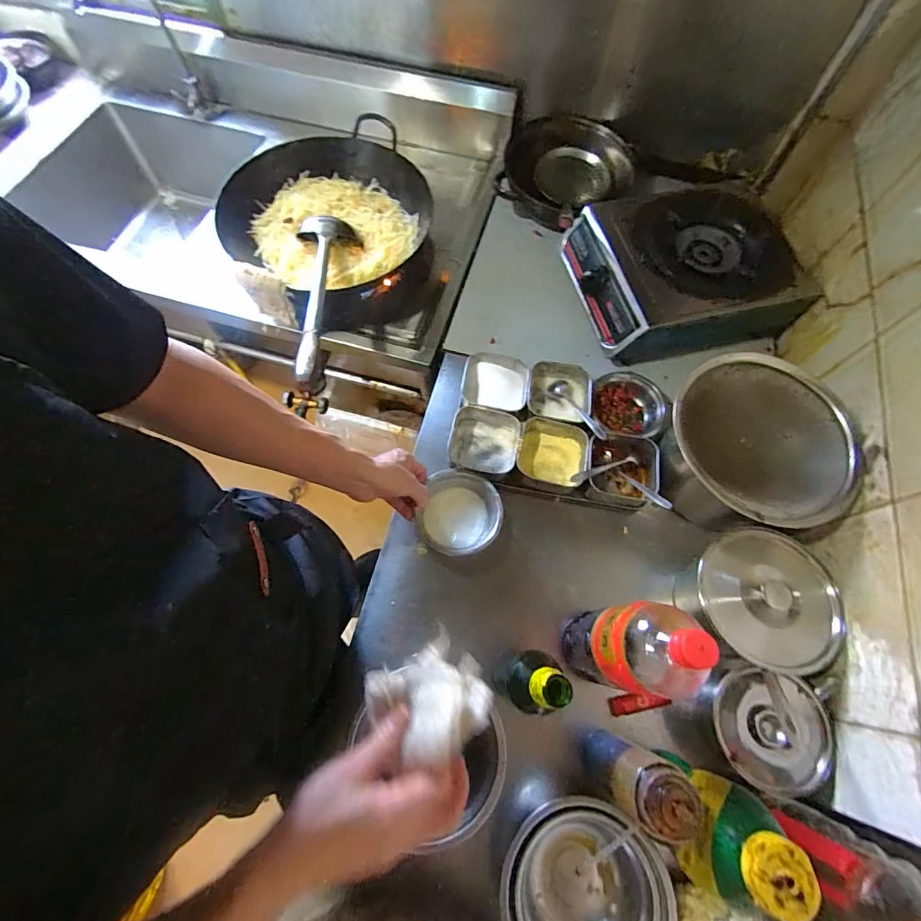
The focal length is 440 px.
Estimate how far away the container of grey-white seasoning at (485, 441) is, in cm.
70.5
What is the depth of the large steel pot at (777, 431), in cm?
64.3
